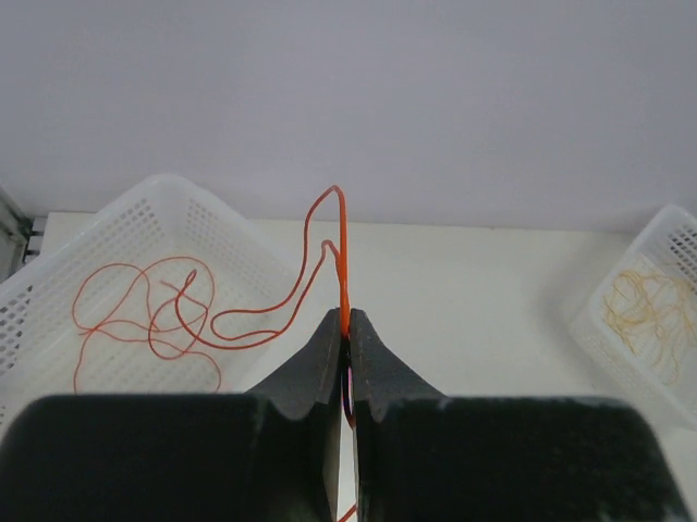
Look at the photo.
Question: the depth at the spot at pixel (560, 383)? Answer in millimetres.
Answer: 662 millimetres

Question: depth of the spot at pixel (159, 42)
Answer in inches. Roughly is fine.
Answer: 15 inches

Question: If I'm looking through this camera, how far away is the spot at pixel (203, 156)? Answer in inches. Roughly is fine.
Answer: 21 inches

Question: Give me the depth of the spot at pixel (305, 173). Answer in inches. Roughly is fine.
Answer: 23 inches

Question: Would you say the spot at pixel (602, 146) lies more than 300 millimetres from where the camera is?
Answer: Yes

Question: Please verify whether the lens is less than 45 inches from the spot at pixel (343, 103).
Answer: Yes

